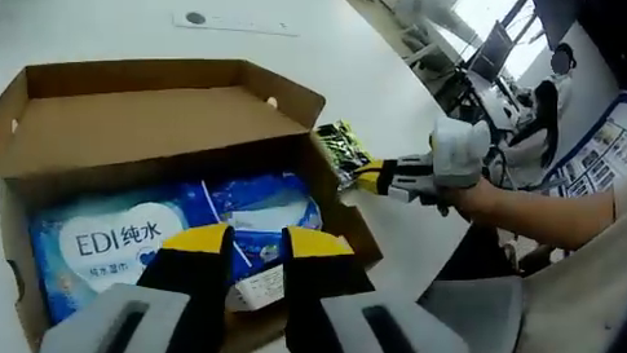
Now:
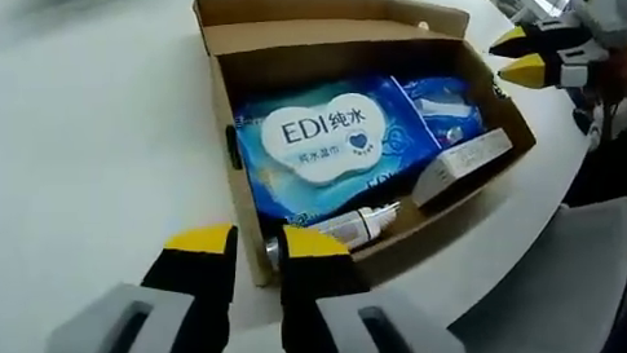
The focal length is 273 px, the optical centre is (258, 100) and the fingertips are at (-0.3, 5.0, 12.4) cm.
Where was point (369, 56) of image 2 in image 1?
[174, 163]
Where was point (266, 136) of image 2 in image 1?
[63, 245]
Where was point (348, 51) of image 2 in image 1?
[146, 163]
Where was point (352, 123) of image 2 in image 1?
[145, 239]
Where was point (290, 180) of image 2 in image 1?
[85, 290]
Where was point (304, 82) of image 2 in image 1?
[103, 188]
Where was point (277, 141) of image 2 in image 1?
[72, 252]
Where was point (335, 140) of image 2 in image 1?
[125, 257]
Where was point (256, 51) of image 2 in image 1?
[43, 172]
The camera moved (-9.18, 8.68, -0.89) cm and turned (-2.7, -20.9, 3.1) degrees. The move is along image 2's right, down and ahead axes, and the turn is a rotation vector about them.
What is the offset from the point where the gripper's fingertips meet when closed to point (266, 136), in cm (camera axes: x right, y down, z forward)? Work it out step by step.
Match in image 1: (63, 245)
Lens distortion: too large to triangulate
Depth by eye ≈ 21.4 cm
Right of the camera = (x − centre x) × depth / focal length = (266 − 258) × 21.4 / 273 = 0.6 cm
Down from the camera = (y − centre y) × depth / focal length = (136 − 100) × 21.4 / 273 = 2.8 cm
From the fingertips = (right, down, depth) − fingertips = (0.6, 2.8, 21.4) − (-0.3, 5.0, 12.4) = (0.9, -2.2, 9.0) cm
Would the fingertips close on that exact spot? no
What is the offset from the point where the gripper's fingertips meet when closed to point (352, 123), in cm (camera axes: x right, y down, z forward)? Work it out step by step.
Match in image 1: (145, 239)
Lens distortion: too large to triangulate
Depth by eye ≈ 22.2 cm
Right of the camera ≈ 8.0 cm
Down from the camera ≈ 2.0 cm
From the fingertips = (right, down, depth) − fingertips = (8.0, 2.0, 22.2) − (-0.3, 5.0, 12.4) = (8.3, -3.0, 9.8) cm
Would the fingertips close on that exact spot? no
